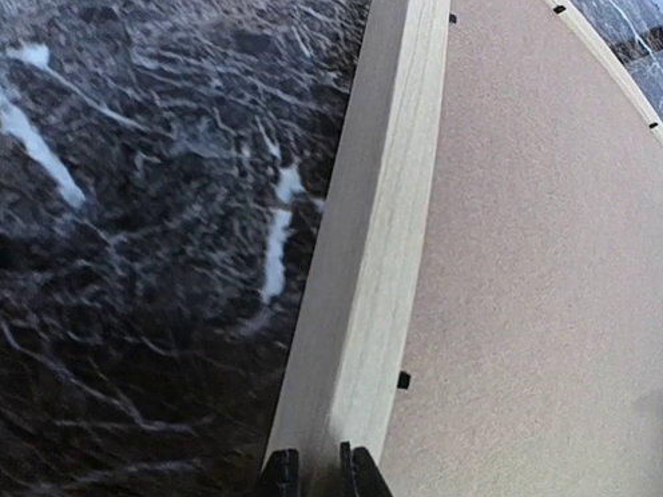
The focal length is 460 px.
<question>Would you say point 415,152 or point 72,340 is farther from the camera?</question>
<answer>Point 415,152.</answer>
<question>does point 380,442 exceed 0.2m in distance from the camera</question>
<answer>No.</answer>
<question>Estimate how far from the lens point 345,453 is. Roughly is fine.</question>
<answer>0.09m.</answer>
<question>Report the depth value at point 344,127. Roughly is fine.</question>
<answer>0.14m.</answer>
